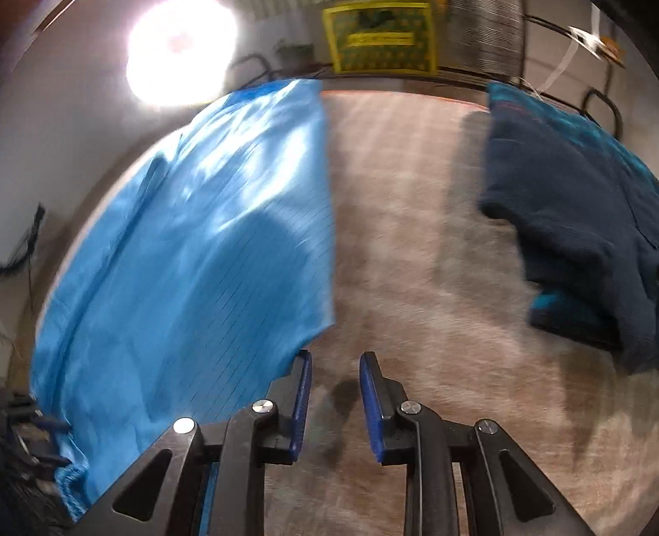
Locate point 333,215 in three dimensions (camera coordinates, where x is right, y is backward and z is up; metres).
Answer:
(0.003, -0.220, 0.045)

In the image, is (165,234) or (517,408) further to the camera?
(165,234)

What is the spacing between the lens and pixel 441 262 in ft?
0.58

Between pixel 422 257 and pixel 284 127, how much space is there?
0.23 m

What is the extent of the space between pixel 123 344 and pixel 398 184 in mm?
296

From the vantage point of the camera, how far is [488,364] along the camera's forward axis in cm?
13.4

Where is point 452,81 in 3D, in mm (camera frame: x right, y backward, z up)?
(401, -628, 629)

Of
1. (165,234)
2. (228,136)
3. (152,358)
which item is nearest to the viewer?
(152,358)

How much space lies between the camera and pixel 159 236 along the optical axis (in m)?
0.24

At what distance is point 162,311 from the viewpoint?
0.593ft

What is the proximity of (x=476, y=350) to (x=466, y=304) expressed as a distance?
0.03 meters

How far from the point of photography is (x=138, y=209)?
27.5 cm

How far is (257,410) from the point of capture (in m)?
0.07

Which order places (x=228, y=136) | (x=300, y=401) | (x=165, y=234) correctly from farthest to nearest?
1. (x=228, y=136)
2. (x=165, y=234)
3. (x=300, y=401)

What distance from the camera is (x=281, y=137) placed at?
0.27 m

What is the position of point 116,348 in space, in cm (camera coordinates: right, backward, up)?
(-20.0, -17.2, -7.0)

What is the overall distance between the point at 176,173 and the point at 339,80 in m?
0.78

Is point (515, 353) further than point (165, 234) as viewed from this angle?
No

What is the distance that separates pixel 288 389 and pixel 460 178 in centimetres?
23.5

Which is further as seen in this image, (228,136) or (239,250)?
(228,136)

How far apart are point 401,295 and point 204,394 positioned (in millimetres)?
143

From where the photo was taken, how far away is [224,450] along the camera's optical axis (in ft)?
0.17

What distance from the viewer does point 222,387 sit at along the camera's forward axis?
0.13 meters
